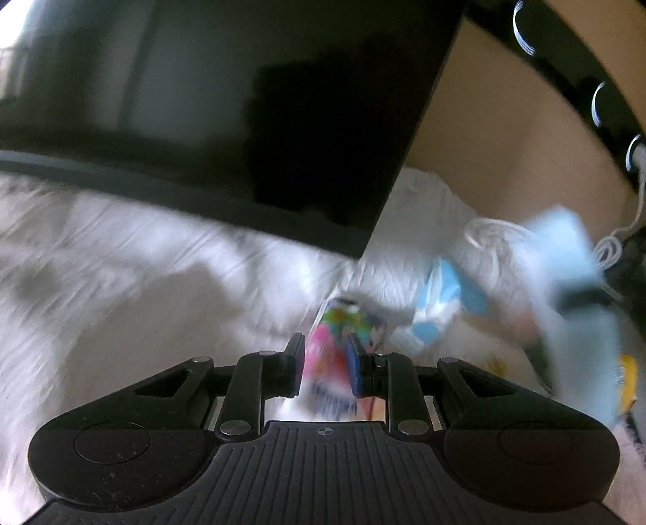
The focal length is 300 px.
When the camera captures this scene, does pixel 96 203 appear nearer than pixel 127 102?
No

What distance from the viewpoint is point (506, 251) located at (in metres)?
0.347

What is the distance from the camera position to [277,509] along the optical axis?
3.9 centimetres

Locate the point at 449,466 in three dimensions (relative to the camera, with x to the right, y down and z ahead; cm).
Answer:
(2.5, 4.0, 4.8)

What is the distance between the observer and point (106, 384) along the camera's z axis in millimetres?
119

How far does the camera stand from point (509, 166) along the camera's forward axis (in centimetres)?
30.1

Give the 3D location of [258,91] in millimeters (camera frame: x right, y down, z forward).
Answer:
(-32, -86, 128)

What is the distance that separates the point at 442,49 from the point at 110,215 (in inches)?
10.09

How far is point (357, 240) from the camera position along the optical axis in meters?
0.178

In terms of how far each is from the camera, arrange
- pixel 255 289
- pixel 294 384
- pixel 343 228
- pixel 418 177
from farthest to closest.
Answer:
pixel 418 177, pixel 255 289, pixel 343 228, pixel 294 384

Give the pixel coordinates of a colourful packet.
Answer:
(336, 344)

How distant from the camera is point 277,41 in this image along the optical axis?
0.115 meters

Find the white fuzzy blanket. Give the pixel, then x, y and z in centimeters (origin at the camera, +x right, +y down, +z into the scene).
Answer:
(122, 262), at (-14.4, -0.3, 18.1)

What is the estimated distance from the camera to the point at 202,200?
0.516ft

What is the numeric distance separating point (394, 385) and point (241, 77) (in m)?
0.146

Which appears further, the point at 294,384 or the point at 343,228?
the point at 343,228

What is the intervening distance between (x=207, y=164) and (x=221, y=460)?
14.1cm

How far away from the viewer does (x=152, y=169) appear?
144 millimetres

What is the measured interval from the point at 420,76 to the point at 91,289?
21.9 cm
